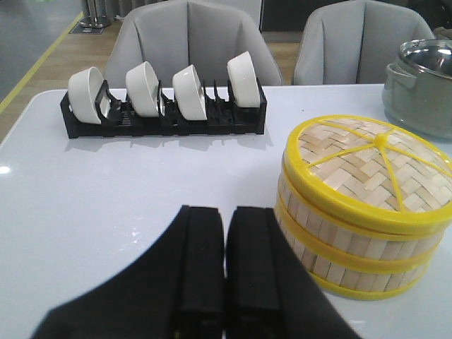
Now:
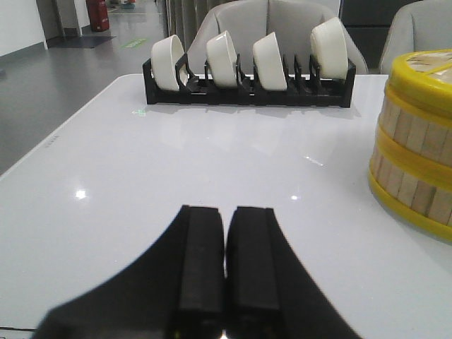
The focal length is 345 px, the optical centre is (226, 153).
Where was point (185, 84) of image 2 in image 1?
[107, 115]
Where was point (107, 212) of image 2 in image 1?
[40, 293]
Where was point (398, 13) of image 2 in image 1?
[310, 18]
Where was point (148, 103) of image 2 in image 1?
[70, 137]
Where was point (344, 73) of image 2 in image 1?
[257, 105]
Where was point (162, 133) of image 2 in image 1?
[87, 180]
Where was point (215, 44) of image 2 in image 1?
[134, 77]
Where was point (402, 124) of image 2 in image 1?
[292, 202]
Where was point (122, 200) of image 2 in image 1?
[53, 275]
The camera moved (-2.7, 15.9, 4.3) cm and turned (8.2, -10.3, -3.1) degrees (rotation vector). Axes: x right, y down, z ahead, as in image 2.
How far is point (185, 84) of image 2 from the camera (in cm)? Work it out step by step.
In image 1: (107, 115)
Lens distortion: small
With the camera's turn undone = (107, 115) rotated by (-8.2, 10.3, 3.1) degrees = (174, 161)
Shift in y = 161 - 84 = 77 px
Pixels from centre = 161 - 153 = 8 px
Depth = (focal length * move down - pixels from centre * move ahead) / shift = (345 * 15.9 - 8 * 4.3) / 77 = (5485.5 - 34.4) / 77 = 5451.1 / 77 = 70.8 cm
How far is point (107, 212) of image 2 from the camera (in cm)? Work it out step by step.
In image 1: (40, 293)
Lens distortion: small
With the camera's turn undone = (40, 293) rotated by (-8.2, 10.3, 3.1) degrees = (96, 331)
Shift in y = 331 - 212 = 119 px
Pixels from centre = 331 - 153 = 178 px
Depth = (focal length * move down - pixels from centre * move ahead) / shift = (345 * 15.9 - 178 * 4.3) / 119 = (5485.5 - 765.4) / 119 = 4720.1 / 119 = 39.7 cm
